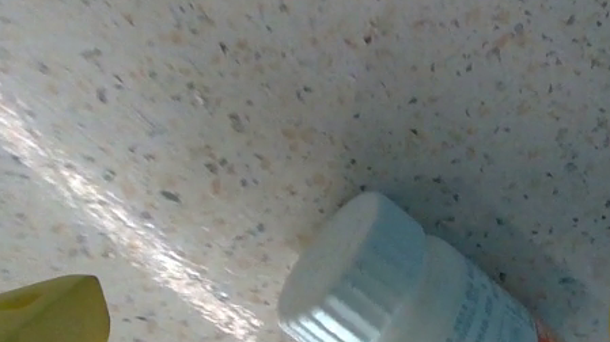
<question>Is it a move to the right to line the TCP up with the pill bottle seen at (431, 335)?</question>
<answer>yes</answer>
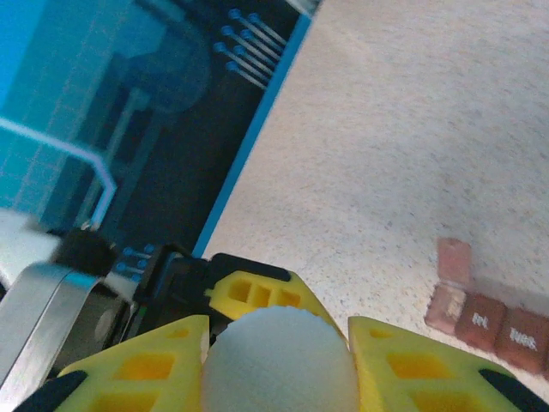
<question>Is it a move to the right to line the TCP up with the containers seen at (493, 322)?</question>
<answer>yes</answer>
